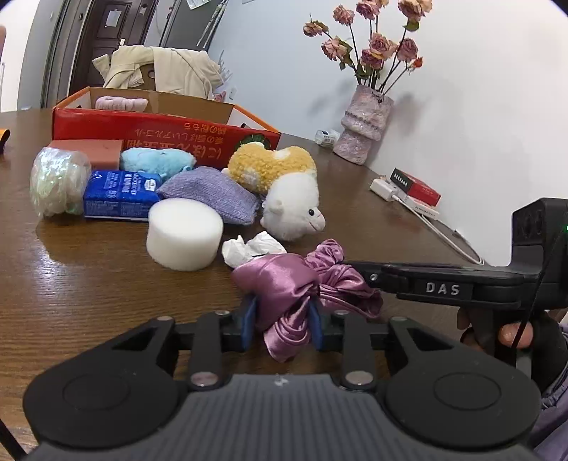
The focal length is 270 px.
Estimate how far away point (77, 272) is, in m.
0.145
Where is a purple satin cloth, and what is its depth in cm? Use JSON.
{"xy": [280, 280], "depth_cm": 14.1}
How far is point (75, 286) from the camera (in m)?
0.136
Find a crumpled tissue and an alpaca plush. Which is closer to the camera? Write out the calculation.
Crumpled tissue: pixel (252, 248), depth ≈ 21.2 cm
Alpaca plush: pixel (284, 192), depth ≈ 25.8 cm
Compare the depths: 21.2 < 25.8
Answer: crumpled tissue
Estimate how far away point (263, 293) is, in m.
0.143
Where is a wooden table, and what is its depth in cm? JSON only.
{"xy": [89, 284], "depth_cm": 14.3}
